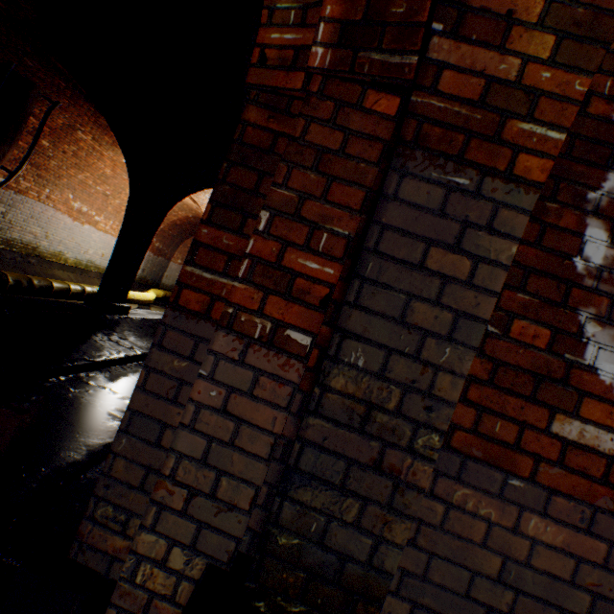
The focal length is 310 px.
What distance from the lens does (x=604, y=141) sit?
1171 mm

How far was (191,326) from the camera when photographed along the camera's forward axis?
128 cm

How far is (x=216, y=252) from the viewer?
1299 millimetres

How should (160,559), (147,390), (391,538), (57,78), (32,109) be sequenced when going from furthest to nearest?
(32,109) > (57,78) > (147,390) > (160,559) > (391,538)

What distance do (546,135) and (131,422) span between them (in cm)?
182

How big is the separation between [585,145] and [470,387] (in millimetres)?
1024

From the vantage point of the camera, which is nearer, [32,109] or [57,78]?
[57,78]

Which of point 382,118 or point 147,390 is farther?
point 147,390

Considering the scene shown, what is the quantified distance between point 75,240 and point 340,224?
13.2 meters

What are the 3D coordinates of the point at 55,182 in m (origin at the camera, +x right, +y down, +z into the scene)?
(-7.82, -3.86, 9.53)

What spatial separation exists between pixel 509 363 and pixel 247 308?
3.23 ft

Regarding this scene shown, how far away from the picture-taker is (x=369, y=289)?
3.26 ft

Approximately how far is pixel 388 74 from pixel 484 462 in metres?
1.45

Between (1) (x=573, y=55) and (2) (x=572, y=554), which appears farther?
(2) (x=572, y=554)

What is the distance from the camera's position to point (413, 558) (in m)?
1.11

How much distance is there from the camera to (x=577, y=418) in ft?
3.63

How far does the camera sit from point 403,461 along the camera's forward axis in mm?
957

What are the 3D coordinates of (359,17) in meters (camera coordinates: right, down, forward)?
(0.19, -1.07, 1.14)

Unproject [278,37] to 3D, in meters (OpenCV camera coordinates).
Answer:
(-0.12, -1.15, 1.32)

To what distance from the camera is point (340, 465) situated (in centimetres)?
97

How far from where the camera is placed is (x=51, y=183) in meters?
9.45

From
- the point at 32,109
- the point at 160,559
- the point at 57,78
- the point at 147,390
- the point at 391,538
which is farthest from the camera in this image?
the point at 32,109

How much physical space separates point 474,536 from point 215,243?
1489mm
